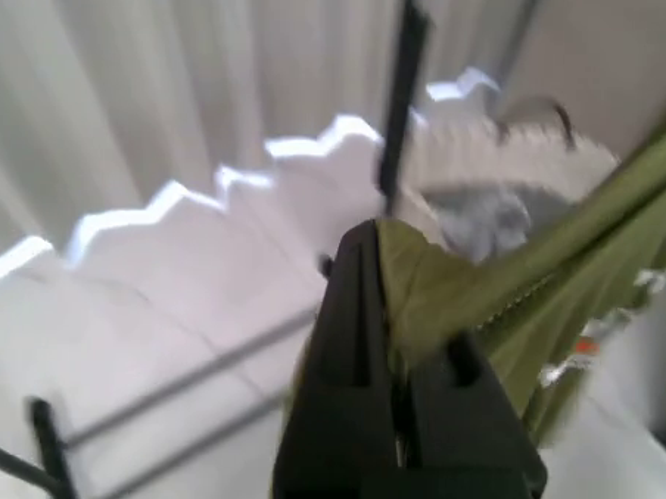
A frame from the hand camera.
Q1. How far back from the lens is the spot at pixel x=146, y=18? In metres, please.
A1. 1.015 metres

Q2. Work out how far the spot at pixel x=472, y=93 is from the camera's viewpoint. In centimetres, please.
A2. 180.0 centimetres

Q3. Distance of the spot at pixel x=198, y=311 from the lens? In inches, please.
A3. 46.0 inches

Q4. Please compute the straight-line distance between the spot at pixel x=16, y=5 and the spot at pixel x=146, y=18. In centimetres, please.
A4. 23.6 centimetres

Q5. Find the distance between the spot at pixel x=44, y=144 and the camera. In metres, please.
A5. 1.085 metres

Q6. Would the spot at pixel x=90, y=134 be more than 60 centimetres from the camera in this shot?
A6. Yes

